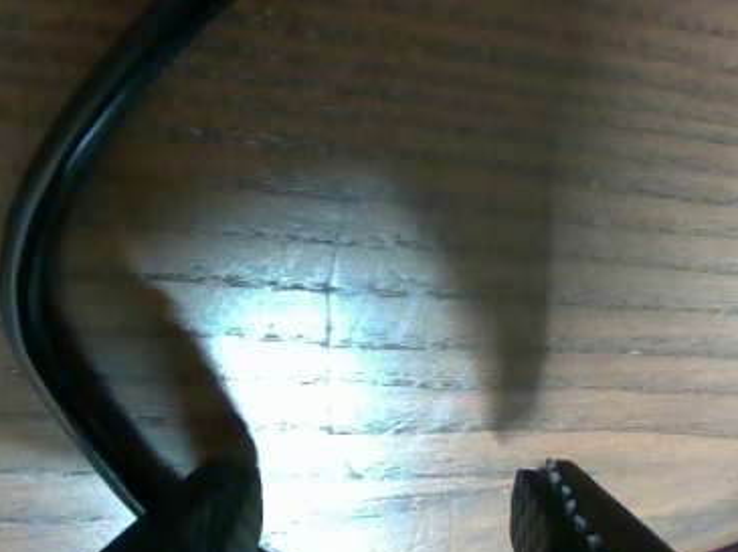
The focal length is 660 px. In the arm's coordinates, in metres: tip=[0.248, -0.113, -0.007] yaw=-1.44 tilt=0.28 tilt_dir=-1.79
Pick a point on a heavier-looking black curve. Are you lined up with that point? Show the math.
Heavier-looking black curve: pixel (71, 379)
Going straight down, the gripper lands at: (370, 463)
Error right in the image ≈ -0.037 m
Error up in the image ≈ 0.025 m
Image right, in the arm's axes = (cos(yaw), sin(yaw)) = (cos(-1.44), sin(-1.44)) = (0.130, -0.991)
Image up, in the arm's axes = (-sin(yaw), cos(yaw)) = (0.991, 0.130)
Move = error right × image right + error up × image up = -0.037 × (0.130, -0.991) + 0.025 × (0.991, 0.130) = (0.020, 0.040) m
Target = tip + move = (0.248, -0.113) + (0.020, 0.040) = (0.268, -0.073) m
Length of the move = √(0.020² + 0.040²) = 0.045 m
Lined up (within 0.02 m)? 0.045 ≥ 0.02, so no
